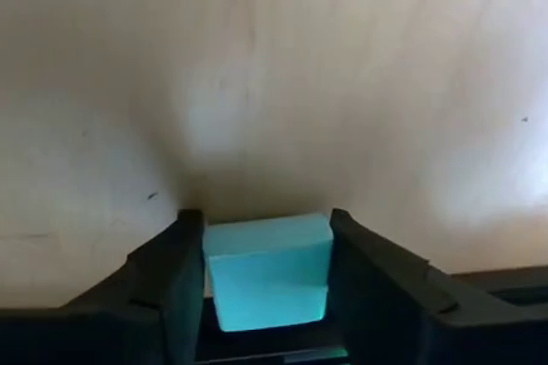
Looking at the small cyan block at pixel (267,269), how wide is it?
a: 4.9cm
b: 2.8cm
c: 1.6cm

b

